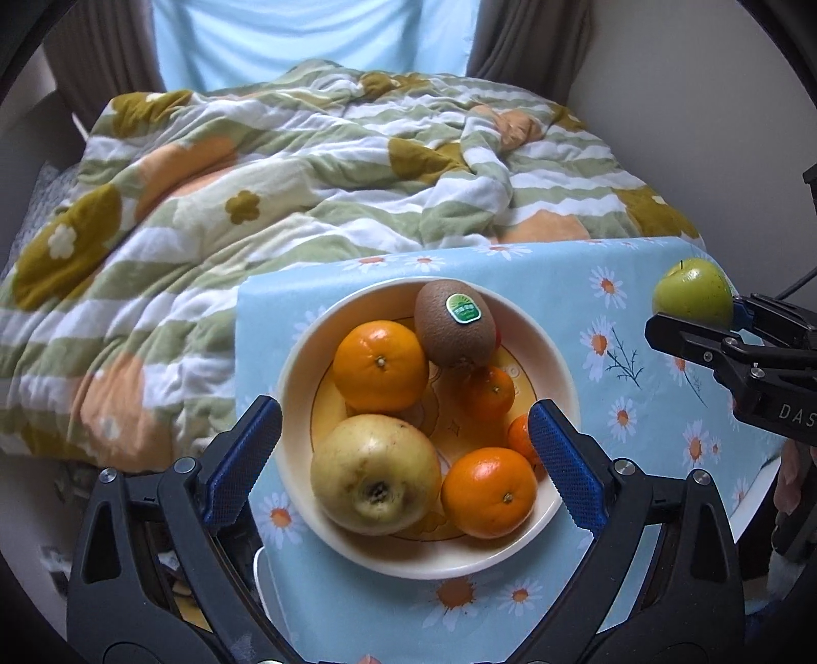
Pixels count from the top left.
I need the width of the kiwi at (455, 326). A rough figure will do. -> 5 cm.
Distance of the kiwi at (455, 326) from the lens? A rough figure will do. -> 18 cm.
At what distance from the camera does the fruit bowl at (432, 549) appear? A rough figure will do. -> 15 cm.
